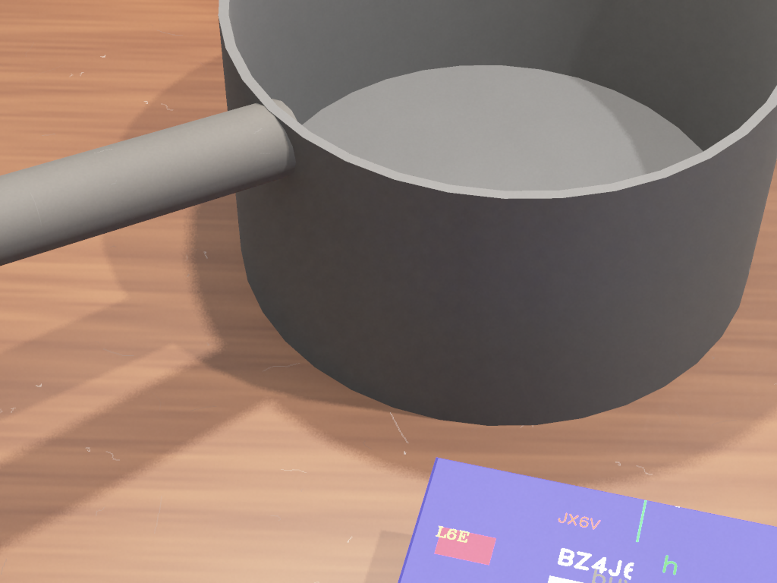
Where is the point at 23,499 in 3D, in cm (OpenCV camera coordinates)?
(-10.4, 5.9, 57.0)

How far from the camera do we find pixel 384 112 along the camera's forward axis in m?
0.682

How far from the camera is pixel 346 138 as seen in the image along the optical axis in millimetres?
672

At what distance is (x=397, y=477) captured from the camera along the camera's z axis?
57.7 centimetres

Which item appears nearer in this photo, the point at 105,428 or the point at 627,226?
the point at 627,226

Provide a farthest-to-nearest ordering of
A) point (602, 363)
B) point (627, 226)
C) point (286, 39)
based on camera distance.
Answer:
point (286, 39)
point (602, 363)
point (627, 226)

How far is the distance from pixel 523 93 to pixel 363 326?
5.85 inches

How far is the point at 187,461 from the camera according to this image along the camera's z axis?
58.0cm

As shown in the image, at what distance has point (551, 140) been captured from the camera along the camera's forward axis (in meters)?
0.673

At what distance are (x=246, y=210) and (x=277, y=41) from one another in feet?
0.227

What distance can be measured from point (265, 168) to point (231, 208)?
115 mm

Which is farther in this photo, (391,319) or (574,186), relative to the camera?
(574,186)

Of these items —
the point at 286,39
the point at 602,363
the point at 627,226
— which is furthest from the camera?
the point at 286,39

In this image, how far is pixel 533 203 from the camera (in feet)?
1.712

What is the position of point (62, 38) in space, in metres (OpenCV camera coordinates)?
(-0.117, -0.091, 0.714)

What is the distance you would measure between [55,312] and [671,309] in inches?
7.51

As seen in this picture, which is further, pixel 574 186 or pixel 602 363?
pixel 574 186

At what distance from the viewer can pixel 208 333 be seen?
0.615 meters

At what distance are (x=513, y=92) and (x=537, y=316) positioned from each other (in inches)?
6.09

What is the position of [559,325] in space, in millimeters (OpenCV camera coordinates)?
(48, 9, 559)

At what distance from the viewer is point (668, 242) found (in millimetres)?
549

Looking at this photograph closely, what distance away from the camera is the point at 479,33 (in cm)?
69.0

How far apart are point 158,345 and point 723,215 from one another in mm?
177
